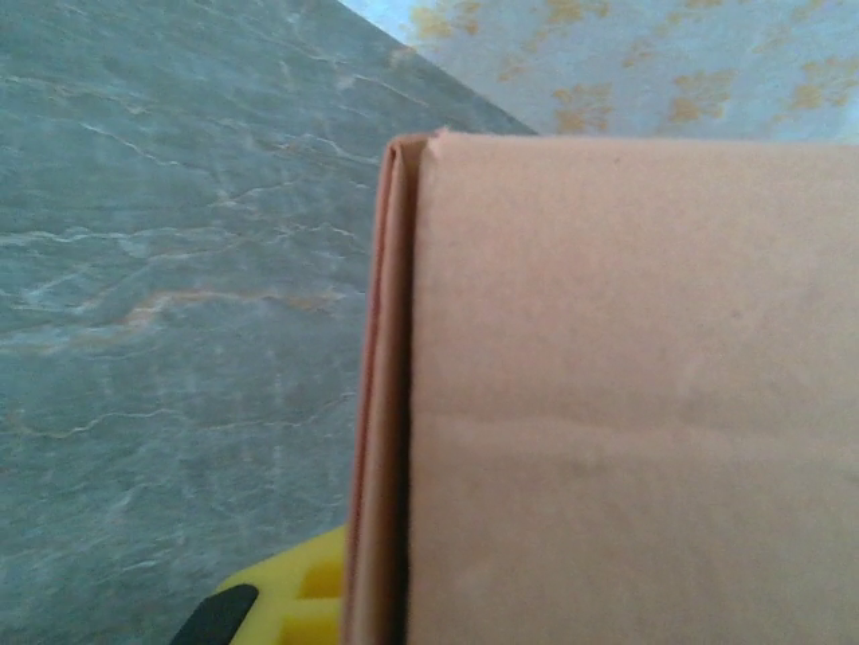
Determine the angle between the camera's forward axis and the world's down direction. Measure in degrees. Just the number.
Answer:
47
